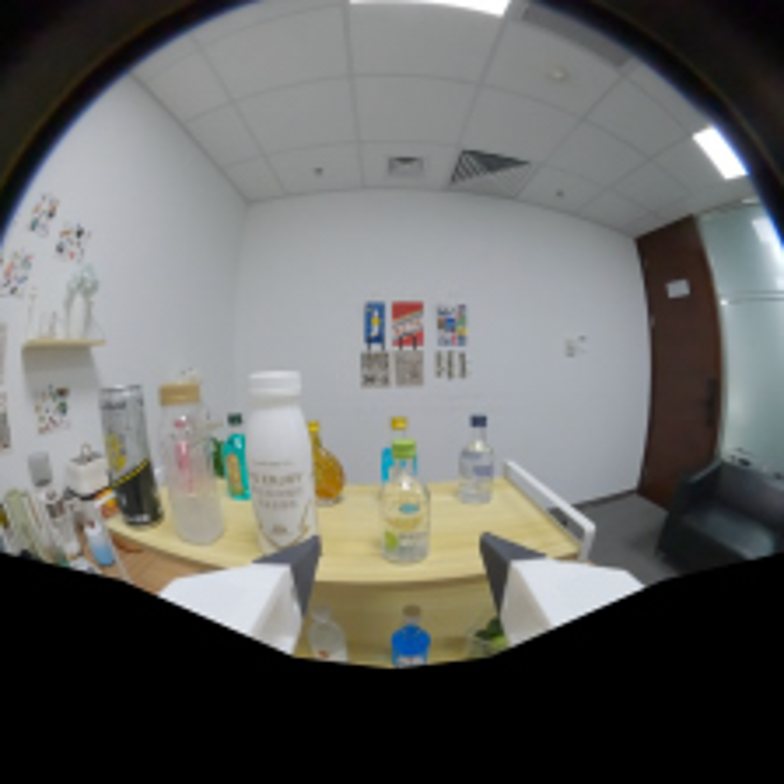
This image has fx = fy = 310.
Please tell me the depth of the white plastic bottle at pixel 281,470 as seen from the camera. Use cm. It's about 20.0 cm away.
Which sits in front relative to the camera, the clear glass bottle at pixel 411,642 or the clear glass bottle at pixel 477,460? That's the clear glass bottle at pixel 411,642.
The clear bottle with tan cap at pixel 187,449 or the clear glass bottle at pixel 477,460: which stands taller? It's the clear bottle with tan cap.
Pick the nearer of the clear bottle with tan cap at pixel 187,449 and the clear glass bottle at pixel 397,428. The clear bottle with tan cap is closer.
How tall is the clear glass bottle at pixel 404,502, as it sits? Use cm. It's 9.4 cm tall.
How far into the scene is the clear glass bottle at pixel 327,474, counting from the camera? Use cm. Around 31.8 cm.
